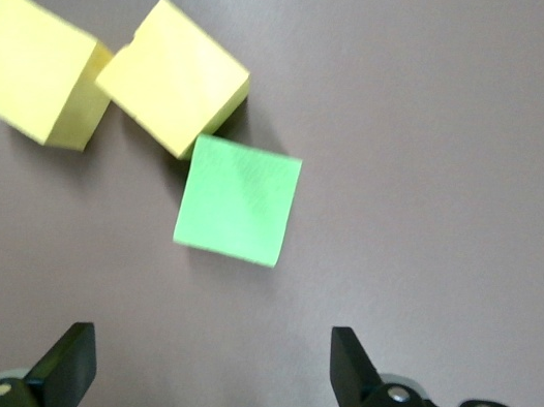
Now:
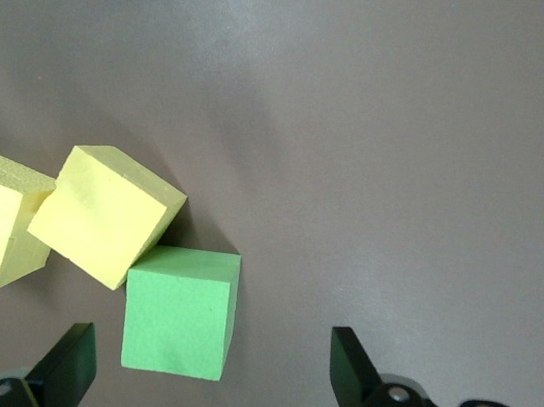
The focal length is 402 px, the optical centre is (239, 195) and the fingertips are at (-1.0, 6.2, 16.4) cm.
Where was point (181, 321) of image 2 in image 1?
[244, 197]
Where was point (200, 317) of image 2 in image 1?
[265, 196]
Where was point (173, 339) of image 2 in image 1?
[233, 216]
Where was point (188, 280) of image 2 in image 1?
[259, 155]
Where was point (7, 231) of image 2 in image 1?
[72, 81]
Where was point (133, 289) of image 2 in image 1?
[200, 158]
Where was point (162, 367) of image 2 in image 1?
[217, 245]
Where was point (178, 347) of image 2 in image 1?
[237, 226]
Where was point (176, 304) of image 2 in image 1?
[242, 179]
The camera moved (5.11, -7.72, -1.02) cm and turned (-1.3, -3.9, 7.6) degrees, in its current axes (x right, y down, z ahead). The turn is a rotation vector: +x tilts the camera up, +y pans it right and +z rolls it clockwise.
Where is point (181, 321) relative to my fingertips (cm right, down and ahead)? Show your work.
Same point in image 1: (244, 197)
Lens distortion: small
Without the rotation = (244, 197) rotated by (1.3, 3.9, -7.6) degrees = (271, 185)
Disparity in y = 185 - 321 = -136 px
Pixels from centre = 185 - 195 = -10 px
Depth = (focal length * move down - pixels from centre * move ahead) / disparity = (402 * (-7.72) - (-10) * (-1.02)) / (-136) = (-3103.44 - 10.2) / (-136) = -3113.64 / (-136) = 22.9 cm
Right of the camera = (x - centre x) * depth / focal length = (181 - 239) * 22.9 / 402 = -3.3 cm
Down from the camera = (y - centre y) * depth / focal length = (321 - 195) * 22.9 / 402 = 7.2 cm
Offset = (right, down, depth) - fingertips = (-3.3, 7.2, 22.9) - (-1.0, 6.2, 16.4) = (-2.3, 1.0, 6.5) cm
Would the fingertips close on that exact spot? no
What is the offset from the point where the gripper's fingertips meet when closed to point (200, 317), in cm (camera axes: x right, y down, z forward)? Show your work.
Same point in image 1: (265, 196)
Lens distortion: small
Without the rotation = (265, 196) rotated by (1.3, 3.9, -7.6) degrees = (292, 182)
Disparity in y = 182 - 317 = -135 px
Pixels from centre = 182 - 195 = -13 px
Depth = (focal length * move down - pixels from centre * move ahead) / disparity = (402 * (-7.72) - (-13) * (-1.02)) / (-135) = (-3103.44 - 13.26) / (-135) = -3116.7 / (-135) = 23.1 cm
Right of the camera = (x - centre x) * depth / focal length = (200 - 239) * 23.1 / 402 = -2.2 cm
Down from the camera = (y - centre y) * depth / focal length = (317 - 195) * 23.1 / 402 = 7.0 cm
Offset = (right, down, depth) - fingertips = (-2.2, 7.0, 23.1) - (-1.0, 6.2, 16.4) = (-1.2, 0.8, 6.7) cm
Would the fingertips close on that exact spot? no
